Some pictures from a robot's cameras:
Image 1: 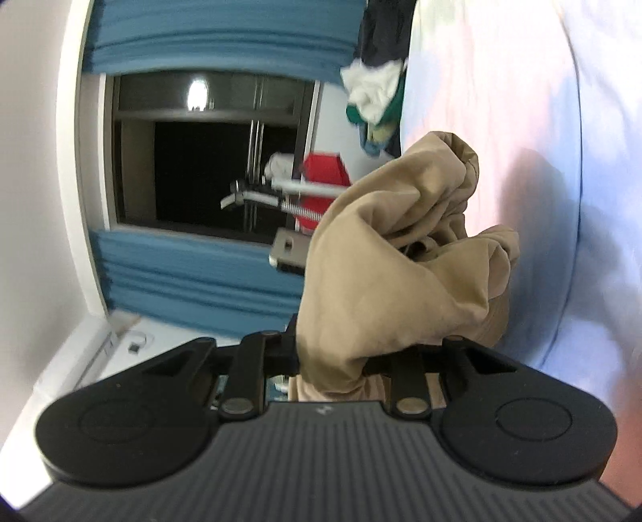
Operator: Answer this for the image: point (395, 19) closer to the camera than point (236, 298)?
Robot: yes
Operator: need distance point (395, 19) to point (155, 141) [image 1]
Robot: approx. 1.79 m
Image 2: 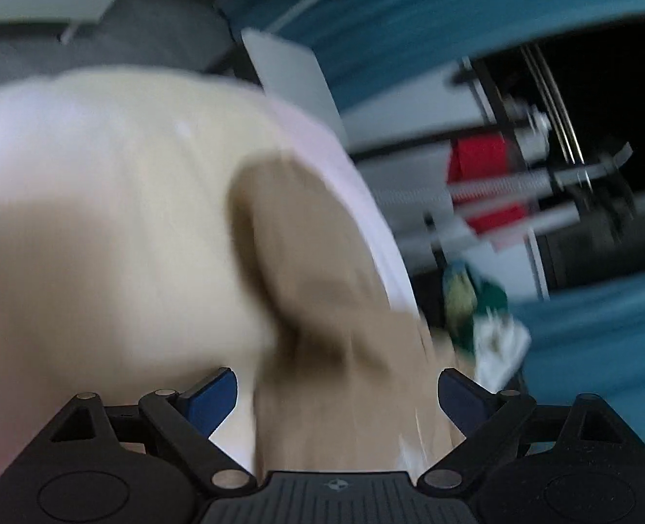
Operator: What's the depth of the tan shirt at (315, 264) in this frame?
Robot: approx. 0.20 m
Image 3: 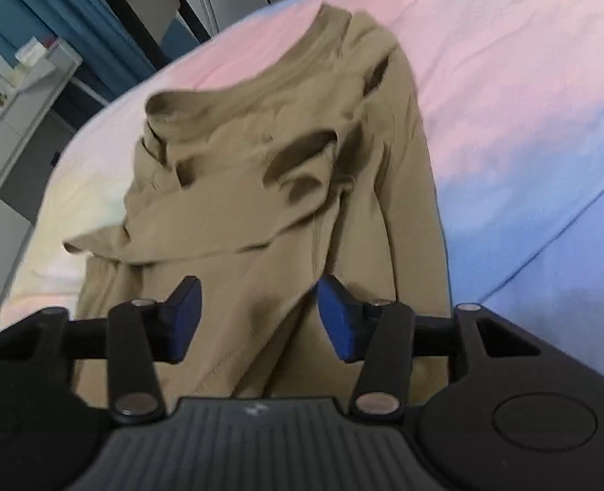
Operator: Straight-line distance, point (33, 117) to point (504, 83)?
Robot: approx. 1.59 m
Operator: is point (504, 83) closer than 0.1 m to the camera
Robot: no
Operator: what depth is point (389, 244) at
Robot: approx. 0.21 m
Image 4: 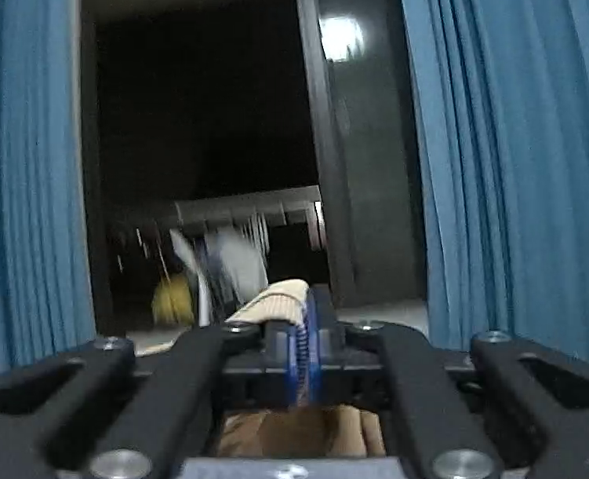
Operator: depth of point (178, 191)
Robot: approx. 2.14 m
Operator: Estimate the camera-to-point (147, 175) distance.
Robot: approx. 2.14 m
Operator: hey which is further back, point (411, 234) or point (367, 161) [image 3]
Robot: point (367, 161)
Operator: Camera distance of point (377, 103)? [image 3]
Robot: approx. 0.26 m
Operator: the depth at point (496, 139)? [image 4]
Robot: approx. 1.72 m
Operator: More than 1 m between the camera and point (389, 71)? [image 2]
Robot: yes
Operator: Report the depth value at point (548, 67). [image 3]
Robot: approx. 0.20 m
